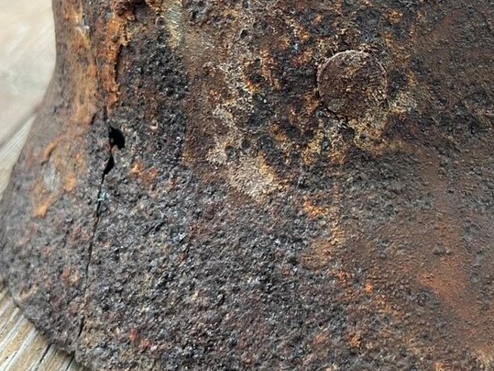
From the viewpoint of this photo, the helmet rivet at <351, 83> is 0.366 m away.
The estimated width of the helmet rivet at <351, 83> is 0.019 m.
